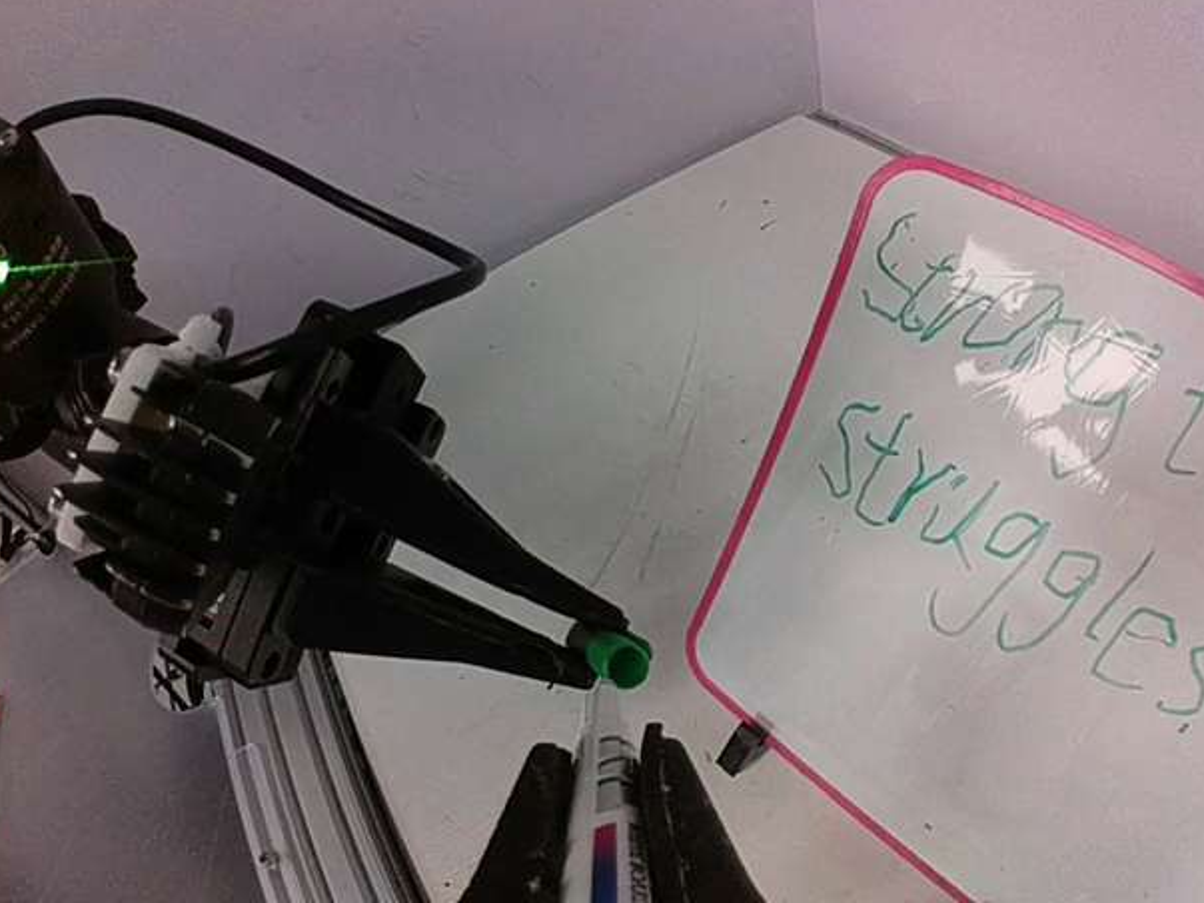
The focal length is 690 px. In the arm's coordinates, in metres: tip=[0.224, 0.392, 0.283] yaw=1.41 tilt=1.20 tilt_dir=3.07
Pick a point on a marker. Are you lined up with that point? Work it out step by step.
Marker: pixel (605, 864)
Spot straight below the gripper: (618, 769)
Offset right in the picture ≈ 0.004 m
Offset up in the picture ≈ -0.018 m
Picture right, in the arm's axes = (cos(yaw), sin(yaw)) = (cos(1.41), sin(1.41)) = (0.160, 0.987)
Picture up, in the arm's axes = (-sin(yaw), cos(yaw)) = (-0.987, 0.160)
Move = offset right * picture right + offset up * picture up = 0.004 * (0.160, 0.987) + (-0.018) * (-0.987, 0.160) = (0.018, 0.001) m
New position = tip + move = (0.224, 0.392) + (0.018, 0.001) = (0.242, 0.393) m
Length of the move = sqrt(0.018^2 + 0.001^2) = 0.018 m
Lined up (within 0.02 m)? 0.018 < 0.02, so yes
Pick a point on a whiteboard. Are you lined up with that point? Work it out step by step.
Whiteboard: pixel (979, 608)
Spot straight below the gripper: (618, 769)
Offset right in the picture ≈ 0.113 m
Offset up in the picture ≈ 0.077 m
Picture right, in the arm's axes = (cos(yaw), sin(yaw)) = (cos(1.41), sin(1.41)) = (0.160, 0.987)
Picture up, in the arm's axes = (-sin(yaw), cos(yaw)) = (-0.987, 0.160)
Move = offset right * picture right + offset up * picture up = 0.113 * (0.160, 0.987) + 0.077 * (-0.987, 0.160) = (-0.058, 0.124) m
New position = tip + move = (0.224, 0.392) + (-0.058, 0.124) = (0.166, 0.516) m
Length of the move = sqrt((-0.058)^2 + 0.124^2) = 0.137 m
Lined up (within 0.02 m)? 0.137 >= 0.02, so no
